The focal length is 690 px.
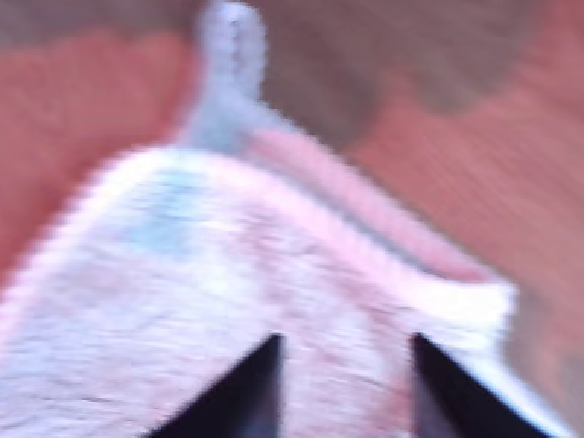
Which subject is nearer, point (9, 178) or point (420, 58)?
point (420, 58)

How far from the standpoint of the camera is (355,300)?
220mm

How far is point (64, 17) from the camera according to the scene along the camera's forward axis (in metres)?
0.285

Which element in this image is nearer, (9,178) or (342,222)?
(342,222)

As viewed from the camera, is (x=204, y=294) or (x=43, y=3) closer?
(x=204, y=294)

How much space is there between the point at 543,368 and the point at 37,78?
219mm

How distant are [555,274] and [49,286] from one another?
0.162 m

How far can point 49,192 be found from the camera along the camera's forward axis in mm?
270

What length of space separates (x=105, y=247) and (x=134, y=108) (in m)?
0.062

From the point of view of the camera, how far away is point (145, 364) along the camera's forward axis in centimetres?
22.6

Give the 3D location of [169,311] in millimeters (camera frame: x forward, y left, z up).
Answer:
(230, 40, -30)

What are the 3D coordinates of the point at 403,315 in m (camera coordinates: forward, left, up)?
(0.210, -0.034, -0.030)

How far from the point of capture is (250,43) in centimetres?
25.7

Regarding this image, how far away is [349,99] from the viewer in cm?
24.1

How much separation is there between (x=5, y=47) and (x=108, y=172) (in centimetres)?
9.1

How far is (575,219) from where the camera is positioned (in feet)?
0.689

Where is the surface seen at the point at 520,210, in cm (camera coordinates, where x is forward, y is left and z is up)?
(21.6, -7.3, 0.3)

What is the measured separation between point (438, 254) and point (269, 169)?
6.6 cm

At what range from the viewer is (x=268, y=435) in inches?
4.44

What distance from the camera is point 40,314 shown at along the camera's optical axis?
229 millimetres

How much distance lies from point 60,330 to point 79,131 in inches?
3.27
